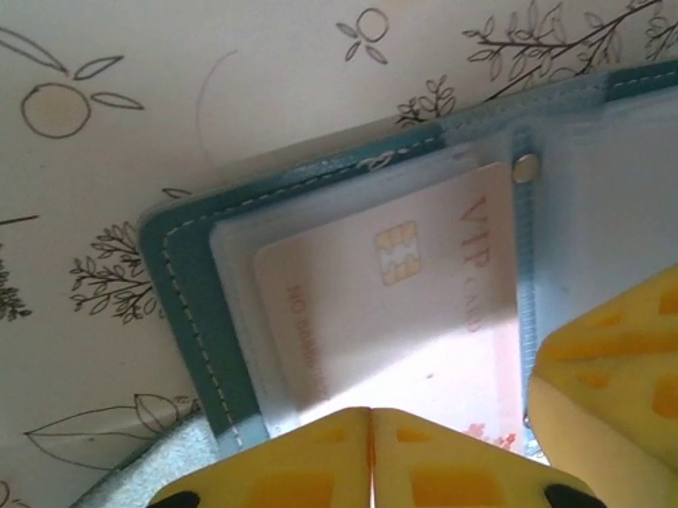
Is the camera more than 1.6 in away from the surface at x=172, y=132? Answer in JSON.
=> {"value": true}
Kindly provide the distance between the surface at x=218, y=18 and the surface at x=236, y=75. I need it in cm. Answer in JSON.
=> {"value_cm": 1}
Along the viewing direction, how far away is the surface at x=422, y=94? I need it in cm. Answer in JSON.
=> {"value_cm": 10}
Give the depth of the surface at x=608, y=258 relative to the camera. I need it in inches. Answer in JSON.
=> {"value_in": 4}
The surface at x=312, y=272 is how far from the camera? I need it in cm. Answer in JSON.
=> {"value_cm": 10}
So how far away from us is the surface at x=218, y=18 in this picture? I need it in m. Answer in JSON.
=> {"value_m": 0.08}
